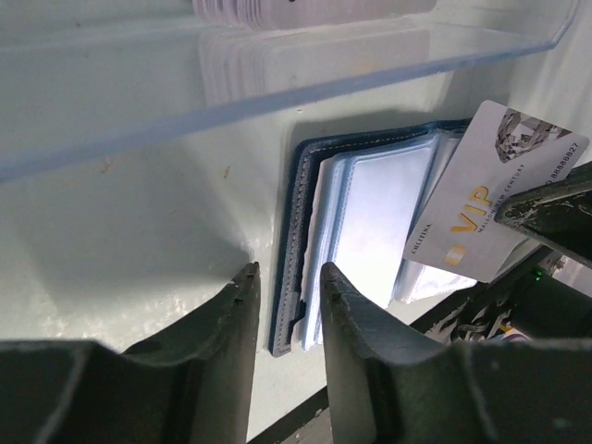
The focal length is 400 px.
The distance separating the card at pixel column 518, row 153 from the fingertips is 120 millimeters.
